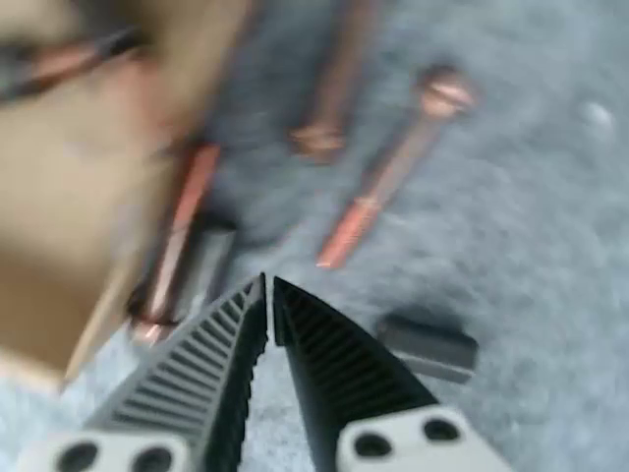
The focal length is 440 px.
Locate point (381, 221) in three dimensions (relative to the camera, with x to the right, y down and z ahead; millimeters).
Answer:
(25, -5, 160)

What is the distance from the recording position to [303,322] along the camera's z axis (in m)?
0.106

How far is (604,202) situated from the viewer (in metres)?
0.153

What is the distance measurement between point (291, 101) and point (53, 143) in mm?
86

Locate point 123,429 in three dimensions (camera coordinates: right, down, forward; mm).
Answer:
(-33, 33, 77)

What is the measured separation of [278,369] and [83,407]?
9.0cm

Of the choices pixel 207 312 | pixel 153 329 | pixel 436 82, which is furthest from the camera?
pixel 153 329

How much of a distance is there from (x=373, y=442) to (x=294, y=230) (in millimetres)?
98

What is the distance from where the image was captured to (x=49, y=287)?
0.167 metres

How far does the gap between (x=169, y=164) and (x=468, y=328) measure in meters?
0.127

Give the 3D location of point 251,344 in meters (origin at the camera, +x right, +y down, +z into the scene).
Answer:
(-0.015, 0.026, 0.107)

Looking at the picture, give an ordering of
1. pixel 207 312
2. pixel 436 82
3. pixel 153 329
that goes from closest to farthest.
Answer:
1. pixel 207 312
2. pixel 436 82
3. pixel 153 329

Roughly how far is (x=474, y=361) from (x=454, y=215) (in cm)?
5.4

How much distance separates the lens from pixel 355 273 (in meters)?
0.167

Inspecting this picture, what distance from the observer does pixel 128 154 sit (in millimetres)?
158

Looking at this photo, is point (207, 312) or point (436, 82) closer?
point (207, 312)

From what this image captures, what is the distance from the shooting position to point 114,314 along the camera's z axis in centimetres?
14.2

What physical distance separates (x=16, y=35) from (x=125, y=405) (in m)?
0.135

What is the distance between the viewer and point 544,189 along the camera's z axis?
0.153 meters

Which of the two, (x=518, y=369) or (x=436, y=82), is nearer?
(x=436, y=82)

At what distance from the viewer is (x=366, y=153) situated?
153 mm

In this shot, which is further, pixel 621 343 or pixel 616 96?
pixel 621 343

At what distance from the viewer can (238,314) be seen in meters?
0.107
